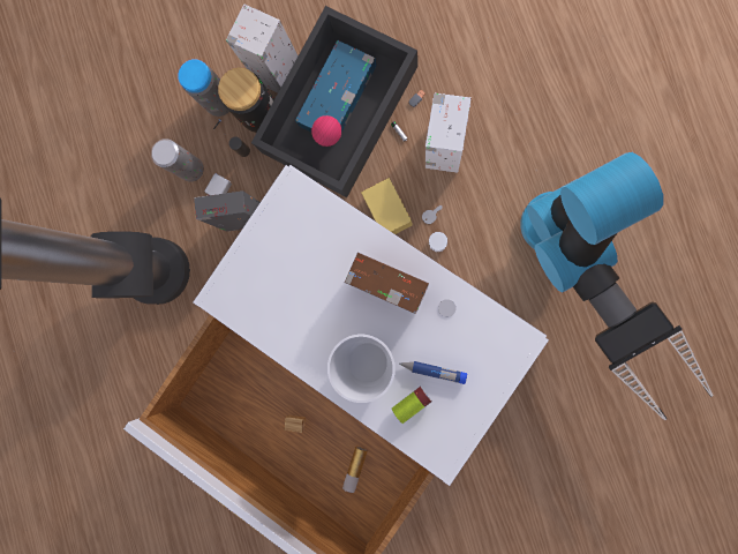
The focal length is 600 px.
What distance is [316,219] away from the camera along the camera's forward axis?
2.786 ft

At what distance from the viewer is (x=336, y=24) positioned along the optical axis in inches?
46.49

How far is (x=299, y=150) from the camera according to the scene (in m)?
1.214

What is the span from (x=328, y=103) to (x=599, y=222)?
613 millimetres

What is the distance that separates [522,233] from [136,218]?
2.570ft

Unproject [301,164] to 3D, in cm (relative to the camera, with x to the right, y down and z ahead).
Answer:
(-12.8, -21.3, 113.8)

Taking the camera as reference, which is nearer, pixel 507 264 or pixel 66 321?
pixel 507 264

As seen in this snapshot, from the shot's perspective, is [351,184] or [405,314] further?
[351,184]

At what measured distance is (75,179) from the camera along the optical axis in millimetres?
1261

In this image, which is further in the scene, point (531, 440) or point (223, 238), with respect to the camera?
point (223, 238)

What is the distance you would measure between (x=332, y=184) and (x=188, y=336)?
0.428 m

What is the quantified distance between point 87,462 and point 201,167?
0.643 m

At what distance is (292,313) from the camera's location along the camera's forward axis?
845mm

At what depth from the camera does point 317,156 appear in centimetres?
121.0

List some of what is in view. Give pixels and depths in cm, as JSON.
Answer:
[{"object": "battery", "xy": [354, 469], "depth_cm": 96.7}, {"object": "jar", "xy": [245, 97], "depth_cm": 108.5}, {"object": "ball", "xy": [326, 130], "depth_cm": 111.5}]

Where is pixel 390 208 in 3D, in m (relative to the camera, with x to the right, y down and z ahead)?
(0.040, -0.129, 1.130)

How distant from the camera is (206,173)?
1.234 metres

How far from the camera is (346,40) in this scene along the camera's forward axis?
1.218 metres
